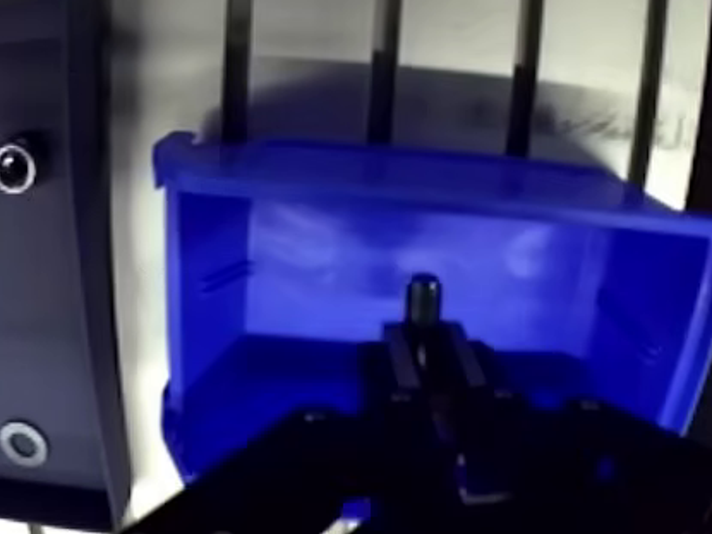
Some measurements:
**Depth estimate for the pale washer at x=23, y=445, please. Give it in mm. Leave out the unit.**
256

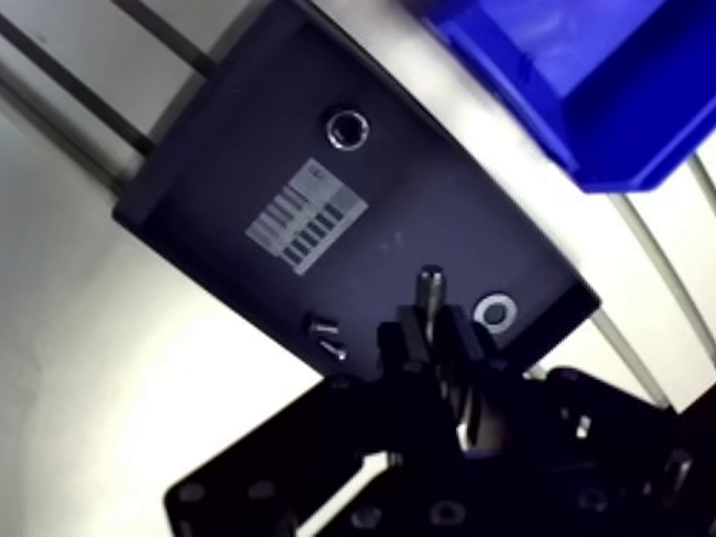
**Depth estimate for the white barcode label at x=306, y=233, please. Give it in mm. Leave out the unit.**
264

